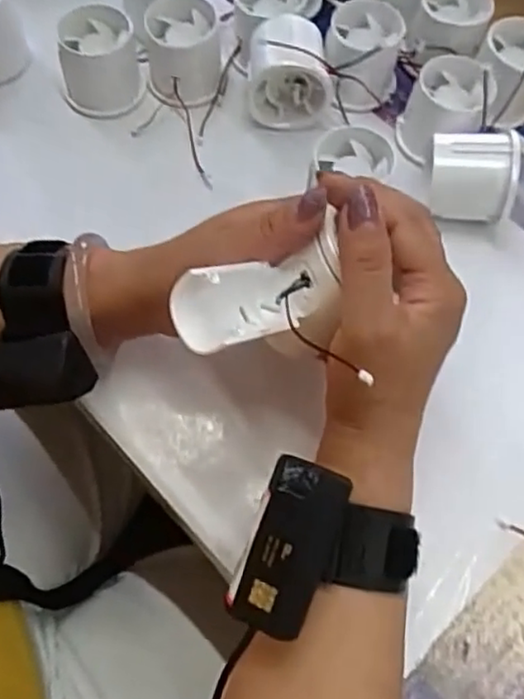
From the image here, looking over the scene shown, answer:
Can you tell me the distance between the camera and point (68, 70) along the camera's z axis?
1.485ft

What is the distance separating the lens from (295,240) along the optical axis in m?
0.295

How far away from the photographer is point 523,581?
0.345 meters

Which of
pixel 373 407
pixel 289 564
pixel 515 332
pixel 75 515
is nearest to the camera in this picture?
pixel 289 564

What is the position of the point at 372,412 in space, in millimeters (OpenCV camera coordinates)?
(49, 28, 294)

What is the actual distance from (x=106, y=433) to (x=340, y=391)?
15.0 cm

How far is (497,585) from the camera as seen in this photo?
344 mm

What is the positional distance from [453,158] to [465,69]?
0.073 metres

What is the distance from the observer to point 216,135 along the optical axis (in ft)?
1.552

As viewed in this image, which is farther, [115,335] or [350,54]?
[350,54]

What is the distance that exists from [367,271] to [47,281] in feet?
0.545

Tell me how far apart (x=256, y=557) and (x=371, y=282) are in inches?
4.77

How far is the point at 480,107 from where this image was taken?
437 millimetres

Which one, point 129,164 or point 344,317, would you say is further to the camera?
point 129,164

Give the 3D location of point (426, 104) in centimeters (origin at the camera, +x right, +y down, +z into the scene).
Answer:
(10.9, -16.3, 44.1)

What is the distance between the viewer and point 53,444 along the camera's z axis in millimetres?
528

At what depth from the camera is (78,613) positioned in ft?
1.557

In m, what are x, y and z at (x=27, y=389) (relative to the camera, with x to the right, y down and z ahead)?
(-0.117, 0.020, 0.325)

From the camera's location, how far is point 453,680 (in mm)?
322

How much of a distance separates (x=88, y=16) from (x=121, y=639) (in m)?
0.430

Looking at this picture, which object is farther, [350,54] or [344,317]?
[350,54]

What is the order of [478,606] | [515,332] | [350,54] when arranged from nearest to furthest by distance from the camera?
[478,606] → [515,332] → [350,54]
